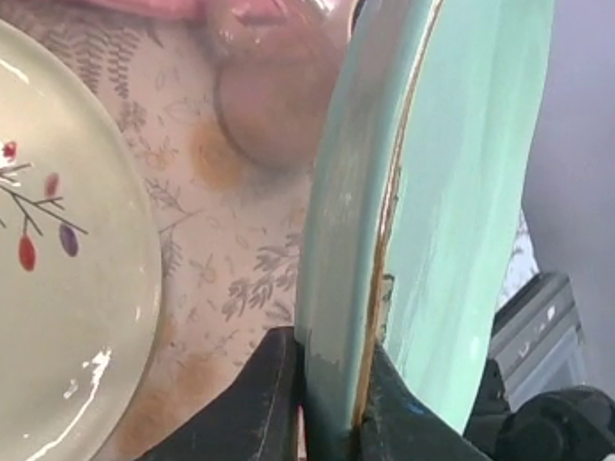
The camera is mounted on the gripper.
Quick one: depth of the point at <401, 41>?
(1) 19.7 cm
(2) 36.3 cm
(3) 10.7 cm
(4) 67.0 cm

3

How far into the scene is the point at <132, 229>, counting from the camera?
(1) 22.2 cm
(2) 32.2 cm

2

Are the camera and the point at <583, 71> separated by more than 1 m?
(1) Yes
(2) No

2

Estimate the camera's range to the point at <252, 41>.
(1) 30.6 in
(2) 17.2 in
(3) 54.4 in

2

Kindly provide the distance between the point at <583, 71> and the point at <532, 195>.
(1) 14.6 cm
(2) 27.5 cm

1

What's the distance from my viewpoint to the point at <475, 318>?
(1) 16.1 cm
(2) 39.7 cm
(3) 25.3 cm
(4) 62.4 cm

3

